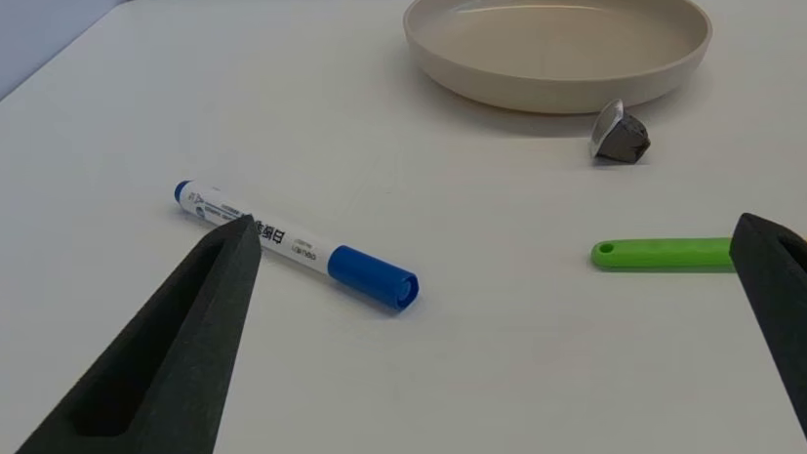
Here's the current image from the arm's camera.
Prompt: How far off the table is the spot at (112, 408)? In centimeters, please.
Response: ~12.4 cm

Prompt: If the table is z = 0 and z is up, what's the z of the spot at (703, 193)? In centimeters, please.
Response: ~0.0 cm

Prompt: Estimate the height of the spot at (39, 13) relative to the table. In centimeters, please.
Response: ~3.2 cm

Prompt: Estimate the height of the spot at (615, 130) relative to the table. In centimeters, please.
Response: ~2.1 cm

